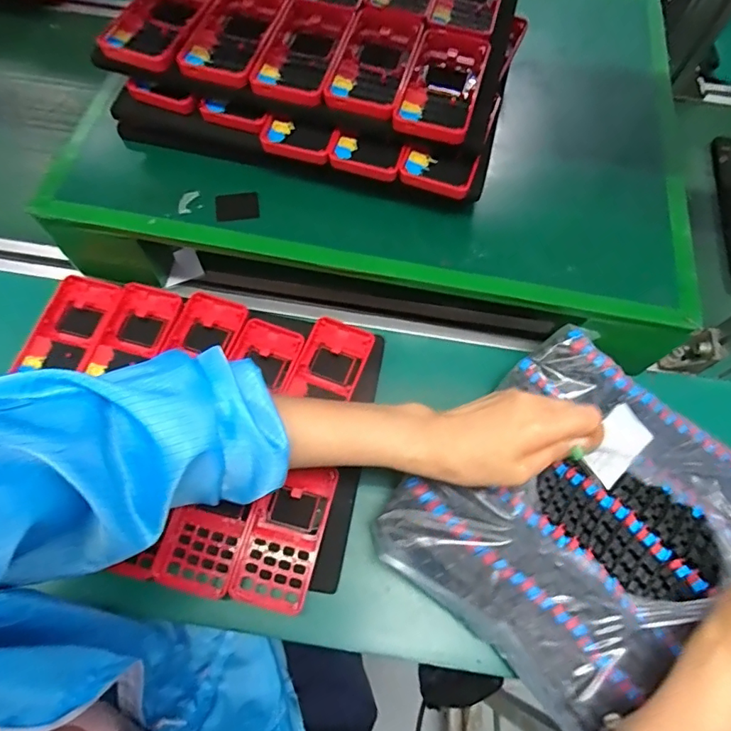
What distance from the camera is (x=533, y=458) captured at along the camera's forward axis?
35.1 centimetres

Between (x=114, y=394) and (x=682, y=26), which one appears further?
(x=682, y=26)

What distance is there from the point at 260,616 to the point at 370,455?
0.18 metres

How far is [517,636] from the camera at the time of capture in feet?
1.20

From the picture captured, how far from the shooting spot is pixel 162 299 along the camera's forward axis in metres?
0.51

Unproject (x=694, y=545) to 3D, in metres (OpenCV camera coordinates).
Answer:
(0.271, 0.148, 0.405)

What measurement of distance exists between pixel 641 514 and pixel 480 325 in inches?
9.25

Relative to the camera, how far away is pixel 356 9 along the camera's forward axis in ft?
1.52

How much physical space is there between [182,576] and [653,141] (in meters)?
0.61

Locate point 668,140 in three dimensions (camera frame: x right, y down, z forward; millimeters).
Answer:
(308, -228, 499)

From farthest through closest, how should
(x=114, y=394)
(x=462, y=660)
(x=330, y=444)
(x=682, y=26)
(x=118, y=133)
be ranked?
(x=682, y=26) > (x=118, y=133) > (x=462, y=660) > (x=330, y=444) > (x=114, y=394)

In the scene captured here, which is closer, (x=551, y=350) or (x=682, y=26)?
(x=551, y=350)

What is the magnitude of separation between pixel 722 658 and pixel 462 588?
0.17 meters

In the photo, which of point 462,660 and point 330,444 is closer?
point 330,444

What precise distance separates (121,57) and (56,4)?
52.0 centimetres

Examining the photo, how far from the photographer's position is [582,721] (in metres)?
0.34

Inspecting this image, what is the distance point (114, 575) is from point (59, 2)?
85.8cm

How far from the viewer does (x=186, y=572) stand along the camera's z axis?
412 millimetres

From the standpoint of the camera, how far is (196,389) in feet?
1.10

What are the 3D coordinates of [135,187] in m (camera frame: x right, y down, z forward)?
(-0.218, -0.168, 0.466)

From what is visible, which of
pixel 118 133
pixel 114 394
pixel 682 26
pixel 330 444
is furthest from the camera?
pixel 682 26

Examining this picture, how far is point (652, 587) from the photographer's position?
0.39 meters

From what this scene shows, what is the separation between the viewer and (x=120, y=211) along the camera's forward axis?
17.49 inches
